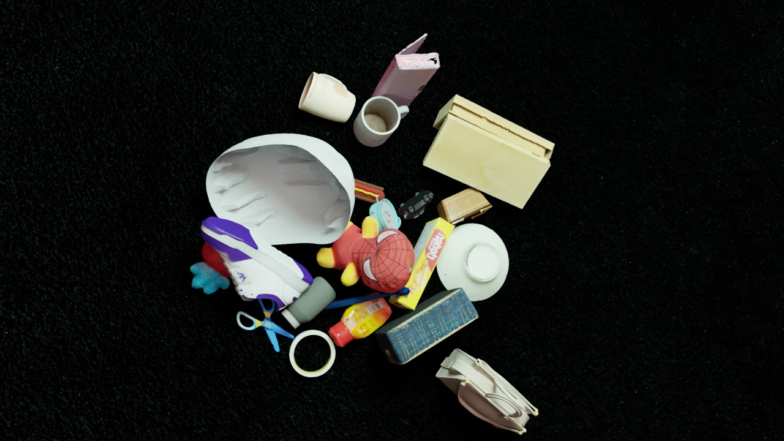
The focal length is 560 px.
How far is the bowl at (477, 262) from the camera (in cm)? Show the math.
Opposite edges: (479, 223), (448, 290)
Physical size ≈ 16.2 cm
Size in pixels = √((479 - 448)² + (290 - 223)²) = 74 px
Depth = focal length · physical size / size in pixels = 560 · 16.2 / 74 = 122.6 cm
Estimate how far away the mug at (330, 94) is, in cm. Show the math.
Opposite edges: (303, 88), (354, 107)
Physical size ≈ 11.7 cm
Size in pixels = √((354 - 303)² + (107 - 88)²) = 54 px
Depth = focal length · physical size / size in pixels = 560 · 11.7 / 54 = 121.3 cm
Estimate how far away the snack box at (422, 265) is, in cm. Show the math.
Opposite edges: (442, 218), (399, 308)
Physical size ≈ 21.2 cm
Size in pixels = √((442 - 399)² + (308 - 218)²) = 100 px
Depth = focal length · physical size / size in pixels = 560 · 21.2 / 100 = 118.7 cm
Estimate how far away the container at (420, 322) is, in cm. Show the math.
Opposite edges: (383, 351), (469, 299)
Physical size ≈ 20.8 cm
Size in pixels = √((469 - 383)² + (351 - 299)²) = 100 px
Depth = focal length · physical size / size in pixels = 560 · 20.8 / 100 = 116.5 cm
